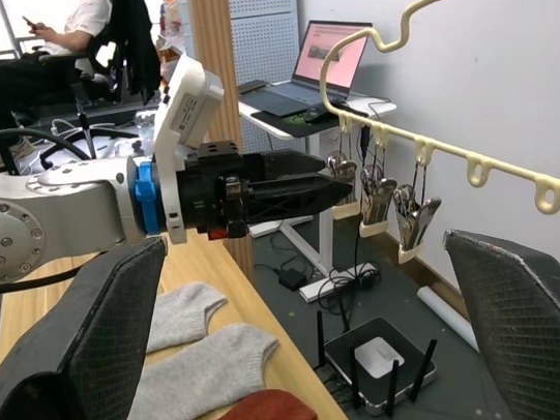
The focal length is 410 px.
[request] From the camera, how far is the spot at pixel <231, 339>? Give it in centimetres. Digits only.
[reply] 44
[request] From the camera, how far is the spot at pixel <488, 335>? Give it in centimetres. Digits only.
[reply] 9
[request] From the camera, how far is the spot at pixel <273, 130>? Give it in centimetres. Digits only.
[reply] 114
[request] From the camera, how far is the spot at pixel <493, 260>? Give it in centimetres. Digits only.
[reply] 9
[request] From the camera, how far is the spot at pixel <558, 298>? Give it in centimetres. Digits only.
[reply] 7
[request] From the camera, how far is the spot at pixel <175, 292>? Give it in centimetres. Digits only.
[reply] 51
